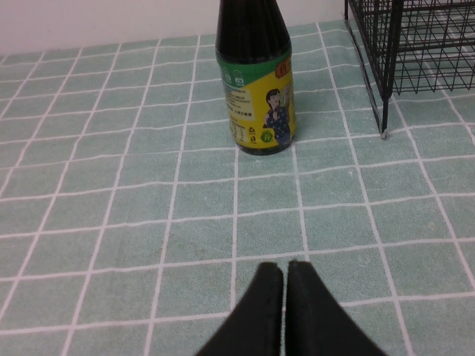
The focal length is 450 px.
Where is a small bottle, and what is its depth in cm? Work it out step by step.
Position in the image: (254, 48)
Opposite edges: (222, 78), (291, 74)
Apparent size = √((291 − 222)² + (78 − 74)²) = 69 px
Real size ≈ 5.2 cm
Depth = focal length × real size / apparent size = 450 × 5.2 / 69 = 33.9 cm
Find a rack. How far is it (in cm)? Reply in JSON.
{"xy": [467, 60], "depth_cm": 45.9}
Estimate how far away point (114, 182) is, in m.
0.361
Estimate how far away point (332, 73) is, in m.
0.462
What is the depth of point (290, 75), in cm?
34.3
